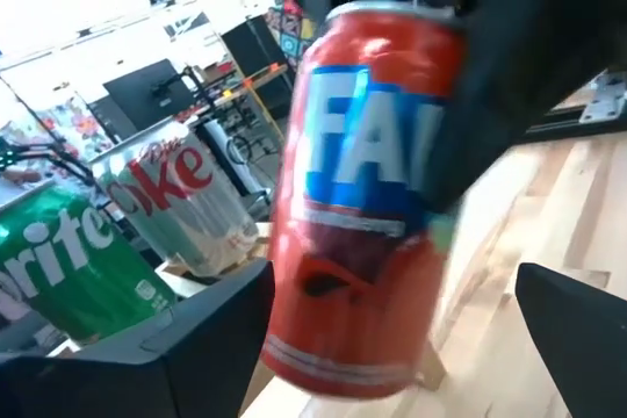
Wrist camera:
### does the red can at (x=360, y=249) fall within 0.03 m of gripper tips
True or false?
true

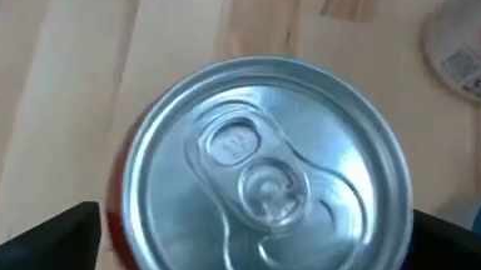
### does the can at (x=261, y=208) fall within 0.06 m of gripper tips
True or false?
true

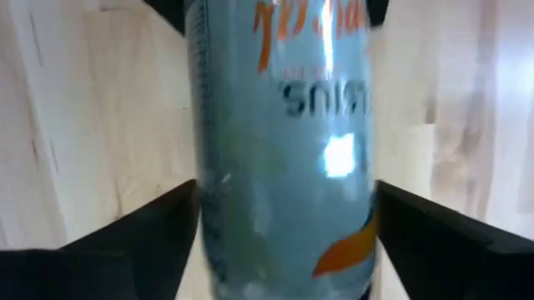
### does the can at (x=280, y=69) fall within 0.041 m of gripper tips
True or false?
false

